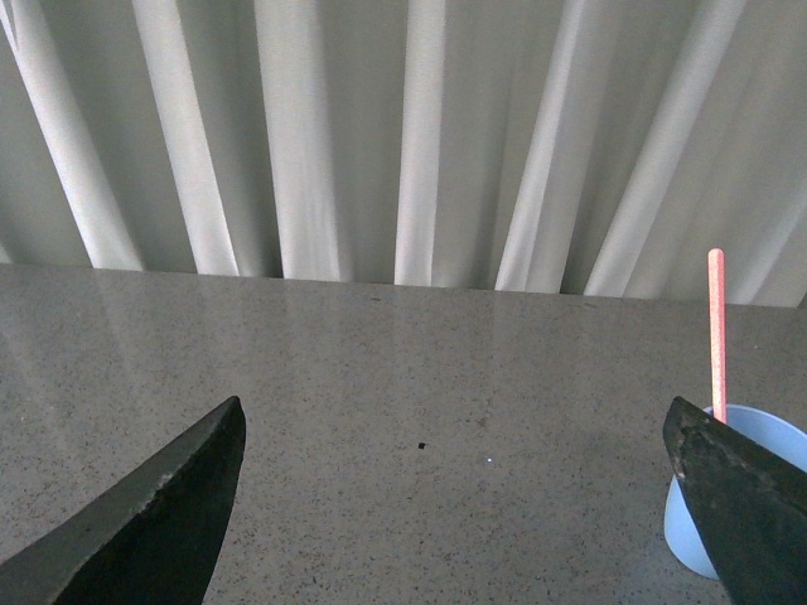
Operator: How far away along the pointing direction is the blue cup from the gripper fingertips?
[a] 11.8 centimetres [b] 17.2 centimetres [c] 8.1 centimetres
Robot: b
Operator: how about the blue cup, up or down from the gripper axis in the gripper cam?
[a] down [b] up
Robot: a
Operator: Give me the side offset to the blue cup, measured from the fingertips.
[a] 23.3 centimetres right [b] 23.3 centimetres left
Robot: a
